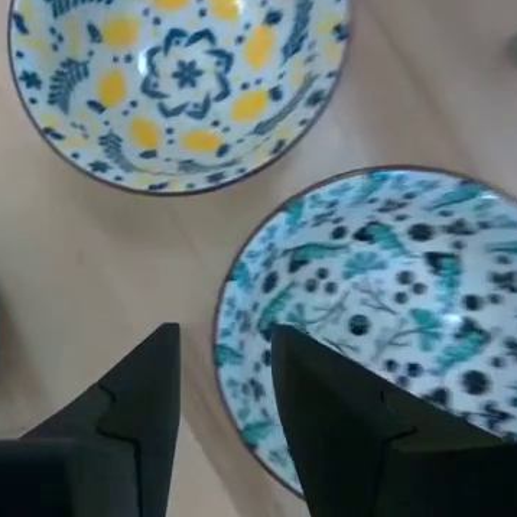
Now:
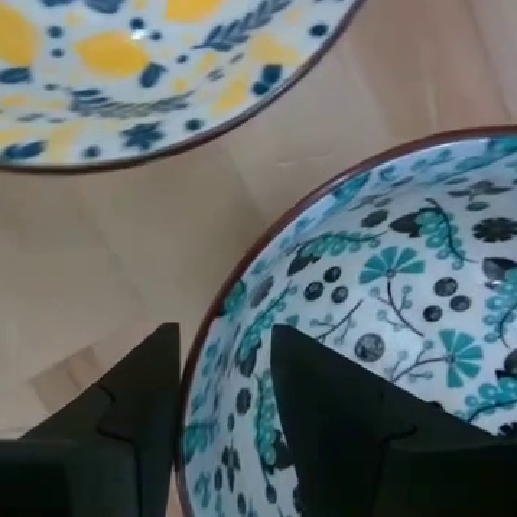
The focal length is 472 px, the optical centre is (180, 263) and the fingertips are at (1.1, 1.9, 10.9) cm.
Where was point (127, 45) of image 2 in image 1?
[209, 135]
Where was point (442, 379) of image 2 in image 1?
[418, 345]
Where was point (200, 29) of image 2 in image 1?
[250, 125]
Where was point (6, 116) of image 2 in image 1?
[147, 173]
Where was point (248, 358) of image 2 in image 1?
[268, 329]
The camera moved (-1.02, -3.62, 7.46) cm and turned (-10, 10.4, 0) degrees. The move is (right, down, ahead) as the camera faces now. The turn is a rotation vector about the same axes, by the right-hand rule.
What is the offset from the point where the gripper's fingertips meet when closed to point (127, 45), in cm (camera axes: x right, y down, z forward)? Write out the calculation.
Match in image 1: (209, 135)
Lens distortion: small
Without the rotation = (209, 135) rotated by (10, -10.4, 0) degrees = (122, 40)
Parallax in x = 122 - 127 = -5 px, too small to triangulate
Depth ≈ 11.6 cm
Right of the camera = (x - centre x) * depth / focal length = (127 - 180) * 11.6 / 472 = -1.3 cm
Down from the camera = (y - centre y) * depth / focal length = (45 - 263) * 11.6 / 472 = -5.4 cm
From the fingertips = (right, down, depth) - fingertips = (-1.3, -5.4, 11.6) - (1.1, 1.9, 10.9) = (-2.4, -7.3, 0.7) cm
Would closing now pinch that exact spot? no
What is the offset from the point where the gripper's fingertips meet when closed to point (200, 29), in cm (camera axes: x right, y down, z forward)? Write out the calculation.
Match in image 1: (250, 125)
Lens distortion: small
Without the rotation = (250, 125) rotated by (10, -10.4, 0) degrees = (165, 32)
Parallax in x = 165 - 200 = -35 px
Pixels from centre = 165 - 180 = -15 px
Depth = (focal length * move right - pixels from centre * move ahead) / parallax = (472 * (-1.02) - (-15) * 7.46) / (-35) = (-481.44 - (-111.9)) / (-35) = -369.54 / (-35) = 10.6 cm
Right of the camera = (x - centre x) * depth / focal length = (200 - 180) * 10.6 / 472 = 0.4 cm
Down from the camera = (y - centre y) * depth / focal length = (29 - 263) * 10.6 / 472 = -5.3 cm
From the fingertips = (right, down, depth) - fingertips = (0.4, -5.3, 10.6) - (1.1, 1.9, 10.9) = (-0.7, -7.2, -0.3) cm
Would closing now pinch that exact spot? no
